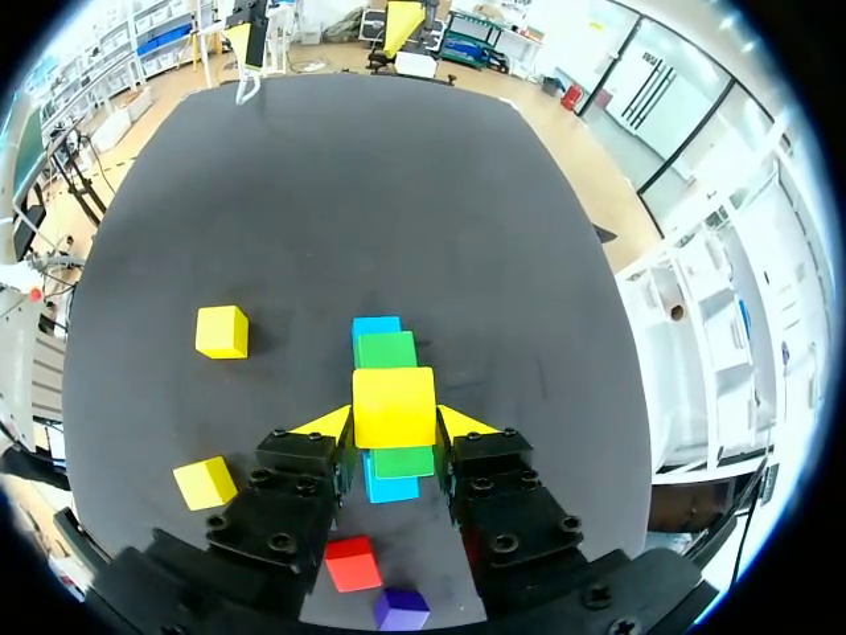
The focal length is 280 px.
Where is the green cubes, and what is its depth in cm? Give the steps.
Pixel: (386, 349)
Edge pixels: (355, 351), (413, 348)
Size in the image = √((413 - 355)² + (351 - 348)²) = 58 px
True size ≈ 3.0 cm
Depth = focal length · true size / size in the image = 280 · 3.0 / 58 = 14.5 cm
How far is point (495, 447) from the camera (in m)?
0.079
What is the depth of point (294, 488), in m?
0.064
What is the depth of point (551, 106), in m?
2.595
